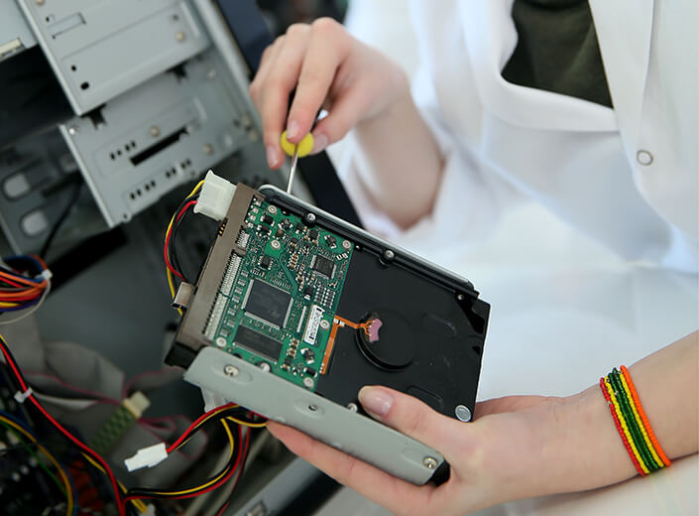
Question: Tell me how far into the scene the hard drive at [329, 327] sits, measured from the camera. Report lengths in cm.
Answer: 43.3 cm from the camera.

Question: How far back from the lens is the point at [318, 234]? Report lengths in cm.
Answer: Around 45.2 cm.

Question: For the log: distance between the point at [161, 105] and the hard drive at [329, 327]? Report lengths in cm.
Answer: Straight line: 19.5 cm.

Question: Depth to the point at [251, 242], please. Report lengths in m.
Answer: Depth: 0.430 m.

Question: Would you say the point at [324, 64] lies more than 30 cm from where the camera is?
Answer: Yep.

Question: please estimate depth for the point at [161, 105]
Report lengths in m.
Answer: Around 0.545 m.

